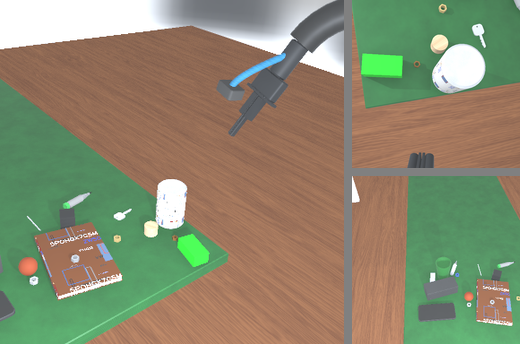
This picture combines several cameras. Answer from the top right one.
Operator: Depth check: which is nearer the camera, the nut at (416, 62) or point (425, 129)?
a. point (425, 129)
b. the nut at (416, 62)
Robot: b
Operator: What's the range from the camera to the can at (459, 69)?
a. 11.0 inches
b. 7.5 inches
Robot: a
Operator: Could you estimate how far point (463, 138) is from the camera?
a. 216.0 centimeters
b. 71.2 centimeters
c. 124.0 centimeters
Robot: c
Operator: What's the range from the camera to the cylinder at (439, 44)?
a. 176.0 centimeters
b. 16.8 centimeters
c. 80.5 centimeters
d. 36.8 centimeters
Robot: d
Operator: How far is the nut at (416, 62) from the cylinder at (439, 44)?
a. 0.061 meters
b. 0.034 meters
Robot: a
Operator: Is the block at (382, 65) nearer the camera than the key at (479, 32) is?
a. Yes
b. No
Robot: a
